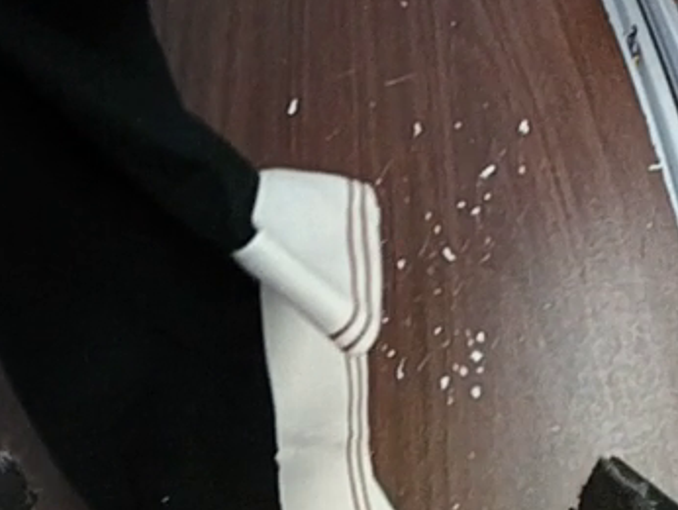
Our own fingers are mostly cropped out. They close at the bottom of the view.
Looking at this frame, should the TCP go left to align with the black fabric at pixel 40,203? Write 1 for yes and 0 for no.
1
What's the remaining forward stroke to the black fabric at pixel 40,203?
Approximately 0.073 m
